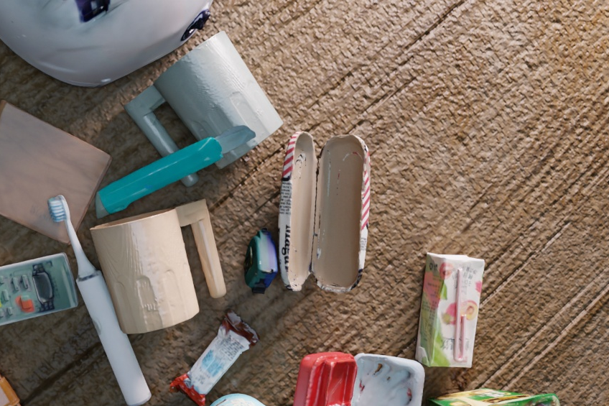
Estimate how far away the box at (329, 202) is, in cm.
66.6
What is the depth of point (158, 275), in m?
0.602
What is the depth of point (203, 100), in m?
0.598
